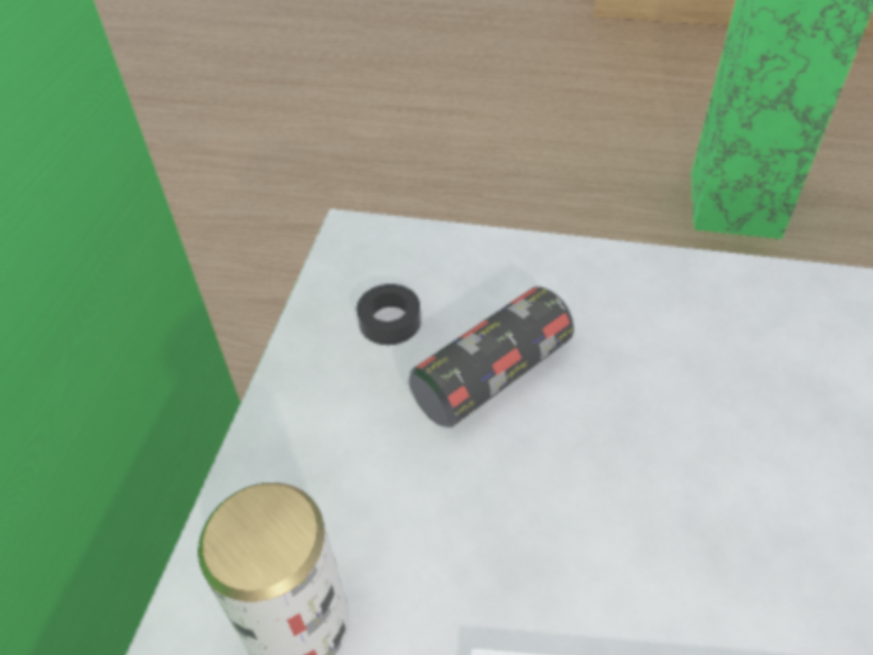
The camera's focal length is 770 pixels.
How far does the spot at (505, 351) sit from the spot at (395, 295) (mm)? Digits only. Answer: 130
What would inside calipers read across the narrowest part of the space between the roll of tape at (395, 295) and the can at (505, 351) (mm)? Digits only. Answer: 48
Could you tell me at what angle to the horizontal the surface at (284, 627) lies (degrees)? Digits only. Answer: 90
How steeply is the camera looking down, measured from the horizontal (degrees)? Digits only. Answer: 49
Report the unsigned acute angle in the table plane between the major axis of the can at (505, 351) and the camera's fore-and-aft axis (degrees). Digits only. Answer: 52
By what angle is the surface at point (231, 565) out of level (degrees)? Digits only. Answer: 0
